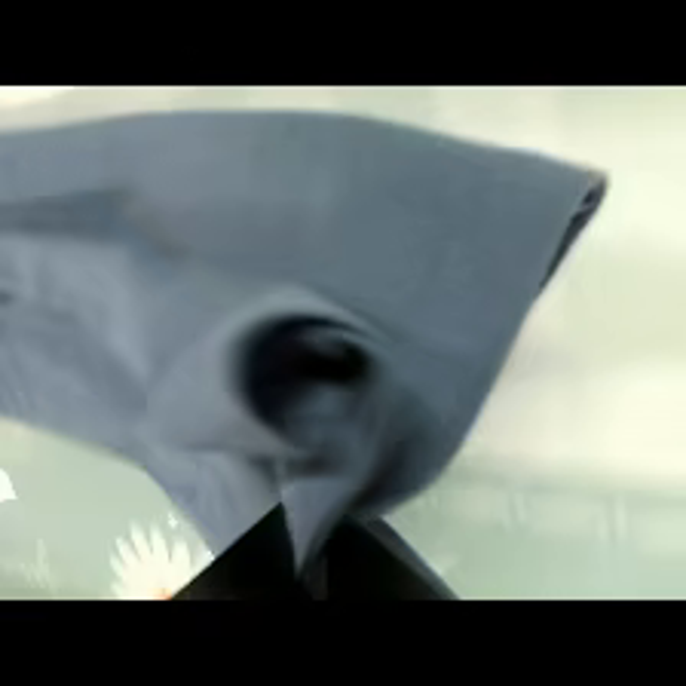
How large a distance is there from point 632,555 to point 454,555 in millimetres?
70

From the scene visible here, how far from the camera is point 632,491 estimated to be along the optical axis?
236mm

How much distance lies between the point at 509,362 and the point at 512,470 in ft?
0.141

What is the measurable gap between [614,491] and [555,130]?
0.396 ft

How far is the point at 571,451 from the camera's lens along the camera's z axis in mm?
244

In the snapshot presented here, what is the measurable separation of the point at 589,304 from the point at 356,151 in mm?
90

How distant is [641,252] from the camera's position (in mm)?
204

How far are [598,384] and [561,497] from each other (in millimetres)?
48

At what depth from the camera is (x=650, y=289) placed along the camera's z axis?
0.677 feet

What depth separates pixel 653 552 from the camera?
0.789 ft

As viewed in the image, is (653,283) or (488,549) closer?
(653,283)

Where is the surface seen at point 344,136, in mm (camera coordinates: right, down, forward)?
(16, -83, 237)

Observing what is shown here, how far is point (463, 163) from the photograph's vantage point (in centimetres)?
22.0

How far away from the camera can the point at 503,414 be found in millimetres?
254

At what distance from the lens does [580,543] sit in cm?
25.6

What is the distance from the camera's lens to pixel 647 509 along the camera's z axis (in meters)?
0.236

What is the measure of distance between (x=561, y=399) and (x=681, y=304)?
0.163 ft

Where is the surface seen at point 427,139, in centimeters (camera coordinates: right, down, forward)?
(4.1, -7.8, 22.5)

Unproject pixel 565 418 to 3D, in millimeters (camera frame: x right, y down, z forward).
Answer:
(91, 13, 240)
